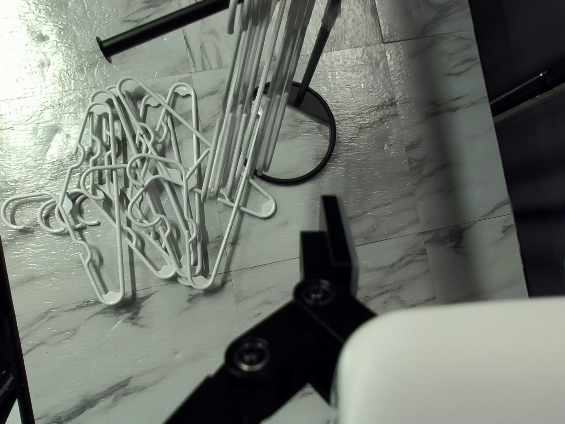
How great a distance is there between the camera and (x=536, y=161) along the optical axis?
2.533 feet

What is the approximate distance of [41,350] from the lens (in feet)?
1.958

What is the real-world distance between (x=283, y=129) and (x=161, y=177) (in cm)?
19.8

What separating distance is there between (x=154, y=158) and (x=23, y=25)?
10.72 inches

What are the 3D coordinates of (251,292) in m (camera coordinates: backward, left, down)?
(-0.635, 0.047, 0.120)

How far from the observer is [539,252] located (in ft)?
2.680

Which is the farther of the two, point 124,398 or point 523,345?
point 124,398

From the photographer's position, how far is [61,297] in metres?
0.604

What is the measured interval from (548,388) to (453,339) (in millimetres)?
14

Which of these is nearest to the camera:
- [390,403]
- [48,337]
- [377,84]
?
[390,403]

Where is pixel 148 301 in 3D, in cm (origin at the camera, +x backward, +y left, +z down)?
(-61.8, 19.5, 13.0)

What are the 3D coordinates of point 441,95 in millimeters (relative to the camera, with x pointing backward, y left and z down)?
(-691, -258, -189)

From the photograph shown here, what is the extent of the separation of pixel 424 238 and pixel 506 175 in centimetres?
31.5

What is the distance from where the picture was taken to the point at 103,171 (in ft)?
2.028

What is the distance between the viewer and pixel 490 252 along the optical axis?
0.681 m

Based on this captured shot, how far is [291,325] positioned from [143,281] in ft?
1.845

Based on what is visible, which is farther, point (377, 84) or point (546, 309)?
point (377, 84)

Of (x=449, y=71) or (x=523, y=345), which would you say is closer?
(x=523, y=345)

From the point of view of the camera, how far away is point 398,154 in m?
0.676

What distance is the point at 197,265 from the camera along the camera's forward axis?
24.54 inches

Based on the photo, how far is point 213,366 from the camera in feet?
2.041

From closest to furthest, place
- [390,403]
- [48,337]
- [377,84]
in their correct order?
1. [390,403]
2. [48,337]
3. [377,84]

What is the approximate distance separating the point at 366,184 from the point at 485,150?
208 millimetres
